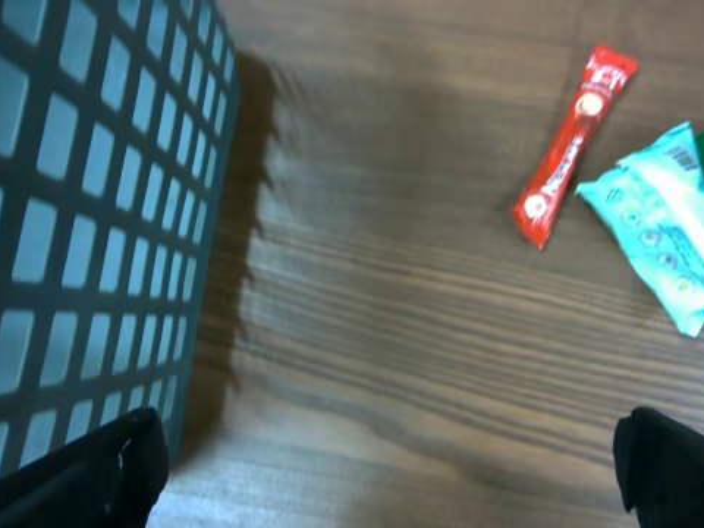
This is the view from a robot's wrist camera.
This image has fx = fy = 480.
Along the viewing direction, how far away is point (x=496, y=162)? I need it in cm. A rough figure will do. 34 centimetres.
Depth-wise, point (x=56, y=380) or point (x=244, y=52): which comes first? Point (x=56, y=380).
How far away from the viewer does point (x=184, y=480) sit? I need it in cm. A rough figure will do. 34 centimetres.
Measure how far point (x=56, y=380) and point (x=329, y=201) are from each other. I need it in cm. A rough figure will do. 21 centimetres.
